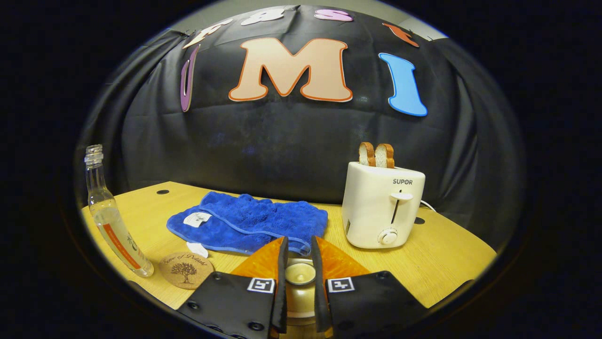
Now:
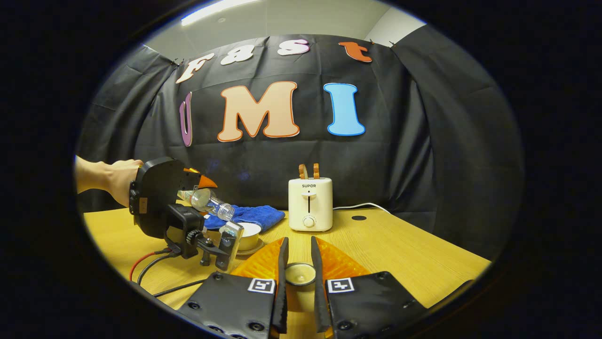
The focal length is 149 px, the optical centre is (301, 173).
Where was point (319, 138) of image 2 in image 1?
[377, 110]
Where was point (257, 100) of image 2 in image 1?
[292, 53]
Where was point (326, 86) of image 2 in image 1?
[382, 55]
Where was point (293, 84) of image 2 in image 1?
[342, 44]
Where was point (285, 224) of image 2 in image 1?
[335, 234]
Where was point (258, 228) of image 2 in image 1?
hidden
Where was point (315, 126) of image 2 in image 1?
[372, 94]
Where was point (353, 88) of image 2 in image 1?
[411, 65]
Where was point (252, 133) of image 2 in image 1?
[283, 92]
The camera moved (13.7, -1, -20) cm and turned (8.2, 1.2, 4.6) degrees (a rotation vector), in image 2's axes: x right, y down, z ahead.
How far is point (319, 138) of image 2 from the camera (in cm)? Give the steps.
In image 1: (377, 110)
Lens distortion: too large to triangulate
Estimated depth ≈ 61.8 cm
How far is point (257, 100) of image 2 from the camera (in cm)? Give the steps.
In image 1: (292, 53)
Lens distortion: too large to triangulate
Estimated depth ≈ 59.9 cm
